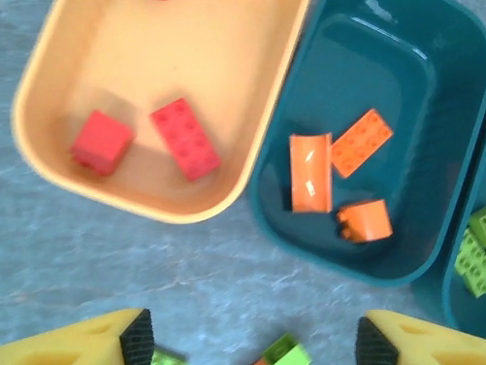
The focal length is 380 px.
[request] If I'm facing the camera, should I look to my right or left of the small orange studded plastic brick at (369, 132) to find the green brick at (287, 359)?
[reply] right
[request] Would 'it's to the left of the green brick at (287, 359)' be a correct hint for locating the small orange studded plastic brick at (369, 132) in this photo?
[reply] no
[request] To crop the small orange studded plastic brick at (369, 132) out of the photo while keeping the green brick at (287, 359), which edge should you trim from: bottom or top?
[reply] top
